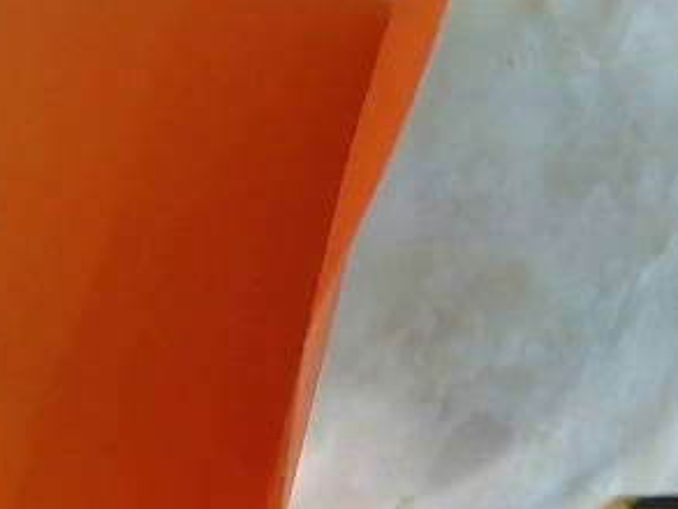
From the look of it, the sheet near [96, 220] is 133 mm from the camera.
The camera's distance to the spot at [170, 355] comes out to 146 mm.
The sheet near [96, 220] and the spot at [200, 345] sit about 29 mm from each other.
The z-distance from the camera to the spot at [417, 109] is 194 mm.
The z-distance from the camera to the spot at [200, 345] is 150 mm.
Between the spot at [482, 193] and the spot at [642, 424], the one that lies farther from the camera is the spot at [642, 424].
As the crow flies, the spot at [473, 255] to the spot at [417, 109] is 42 mm.
